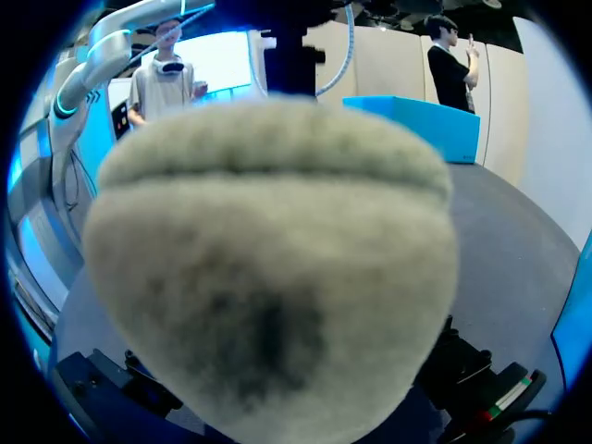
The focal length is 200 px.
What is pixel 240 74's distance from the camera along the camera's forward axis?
4.327 feet

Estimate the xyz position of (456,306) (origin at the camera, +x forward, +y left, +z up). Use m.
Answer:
(0.108, -0.112, -0.060)

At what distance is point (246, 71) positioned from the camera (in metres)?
1.318

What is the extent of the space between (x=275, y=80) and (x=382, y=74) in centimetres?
219.6

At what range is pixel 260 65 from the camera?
4.259ft

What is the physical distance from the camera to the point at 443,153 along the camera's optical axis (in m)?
0.359

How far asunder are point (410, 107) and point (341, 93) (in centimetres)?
169.6

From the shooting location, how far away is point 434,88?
1.400 meters

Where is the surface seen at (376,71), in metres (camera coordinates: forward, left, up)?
(1.484, -0.706, 1.650)

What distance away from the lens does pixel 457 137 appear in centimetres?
33.5

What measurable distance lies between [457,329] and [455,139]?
453mm

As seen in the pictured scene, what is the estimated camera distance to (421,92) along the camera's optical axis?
5.044ft

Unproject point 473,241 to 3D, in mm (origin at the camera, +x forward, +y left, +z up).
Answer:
(159, -181, -16)

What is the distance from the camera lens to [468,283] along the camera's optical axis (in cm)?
12.1

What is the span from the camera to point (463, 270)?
5.23 inches

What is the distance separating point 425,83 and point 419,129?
2.135 m
